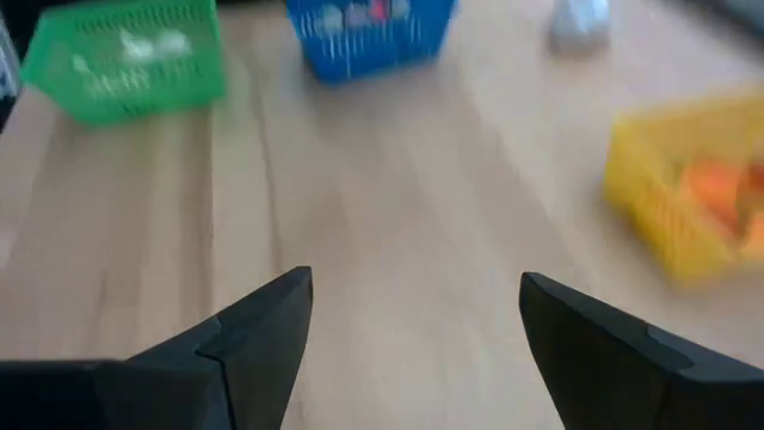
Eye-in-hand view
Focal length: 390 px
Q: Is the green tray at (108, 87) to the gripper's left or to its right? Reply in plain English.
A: It's left for the green tray at (108, 87).
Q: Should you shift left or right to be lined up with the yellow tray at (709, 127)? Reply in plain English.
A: The yellow tray at (709, 127)? right.
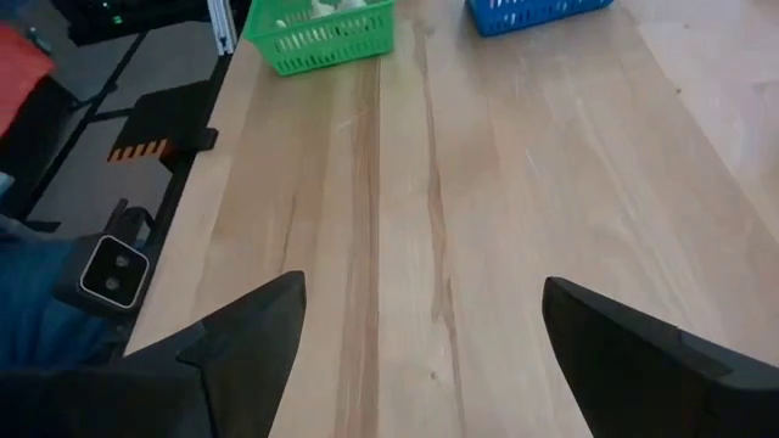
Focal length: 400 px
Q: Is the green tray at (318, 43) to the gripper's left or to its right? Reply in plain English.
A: It's left for the green tray.
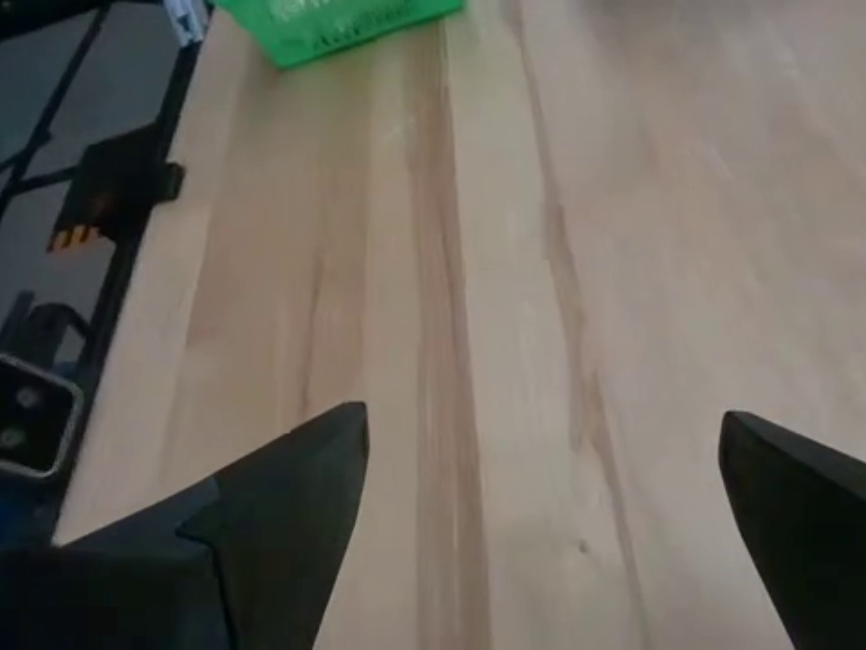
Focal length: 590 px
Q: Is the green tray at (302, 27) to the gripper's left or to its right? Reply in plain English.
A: It's left for the green tray.
